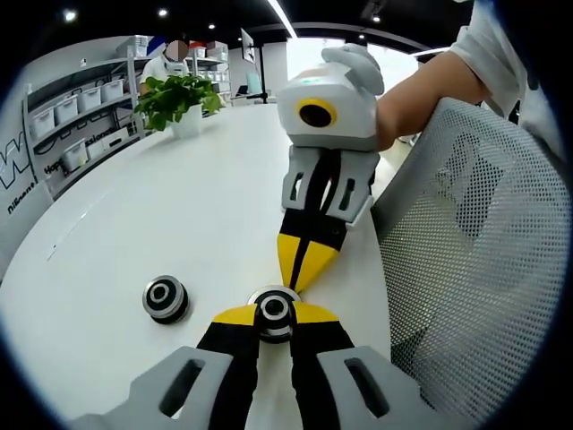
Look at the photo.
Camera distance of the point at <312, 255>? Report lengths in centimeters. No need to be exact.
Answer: Approximately 14 centimeters
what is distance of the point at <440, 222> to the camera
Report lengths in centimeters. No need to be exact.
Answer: Approximately 15 centimeters
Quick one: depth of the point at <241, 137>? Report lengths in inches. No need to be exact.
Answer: Approximately 21 inches
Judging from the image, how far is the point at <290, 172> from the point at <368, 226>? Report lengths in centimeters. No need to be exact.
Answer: Approximately 12 centimeters
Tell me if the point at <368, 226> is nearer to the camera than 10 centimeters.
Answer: No
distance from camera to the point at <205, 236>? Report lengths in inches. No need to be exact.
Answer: Approximately 8 inches
